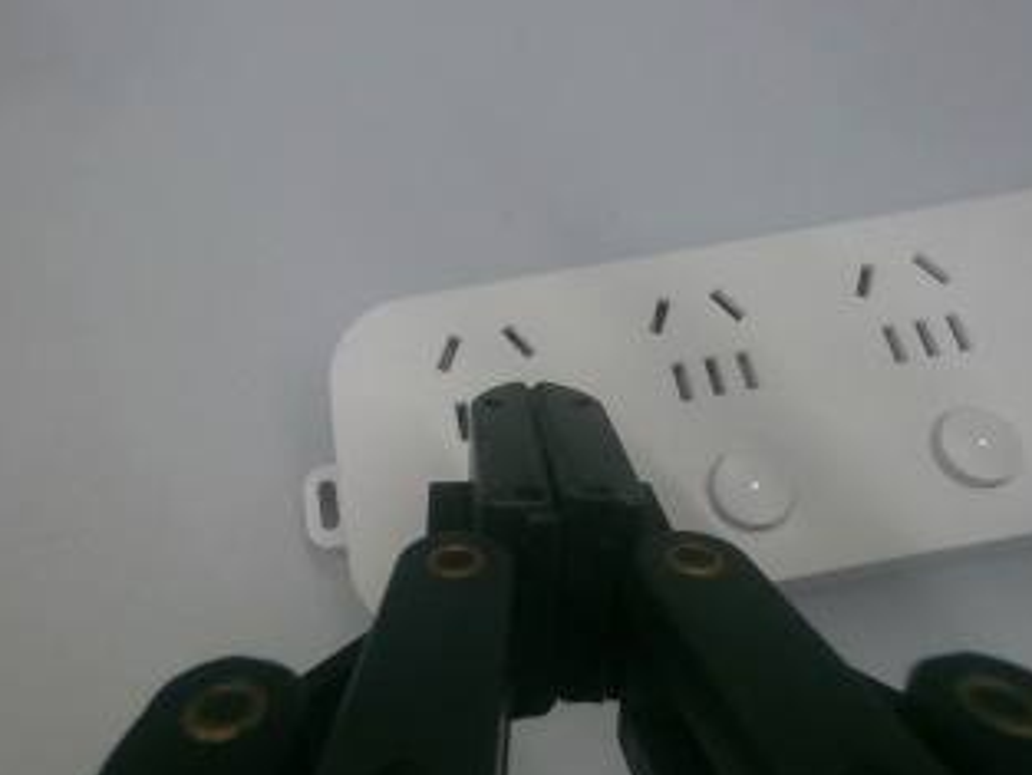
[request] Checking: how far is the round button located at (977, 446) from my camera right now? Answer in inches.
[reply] Around 4.9 in
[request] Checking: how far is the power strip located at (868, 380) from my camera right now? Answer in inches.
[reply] Around 5.2 in
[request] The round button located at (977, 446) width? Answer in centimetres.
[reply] Around 1.5 cm
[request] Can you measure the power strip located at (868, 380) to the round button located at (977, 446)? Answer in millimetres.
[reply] Around 21 mm
